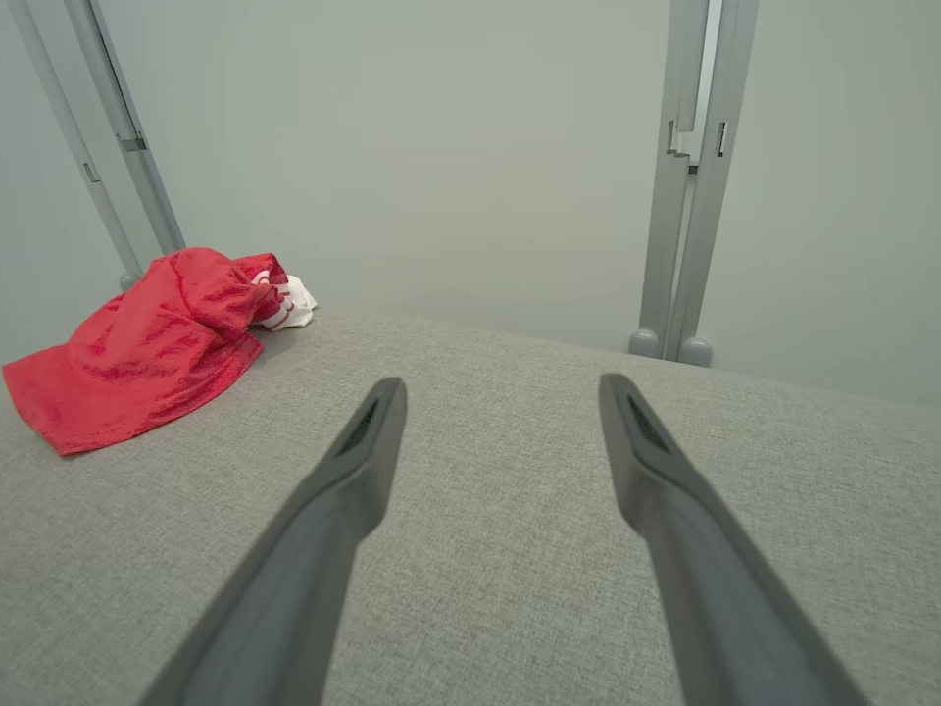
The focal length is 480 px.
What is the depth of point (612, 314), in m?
0.68
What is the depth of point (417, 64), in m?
0.62
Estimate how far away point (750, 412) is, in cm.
30.7
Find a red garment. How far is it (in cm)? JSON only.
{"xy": [162, 349], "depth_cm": 33.9}
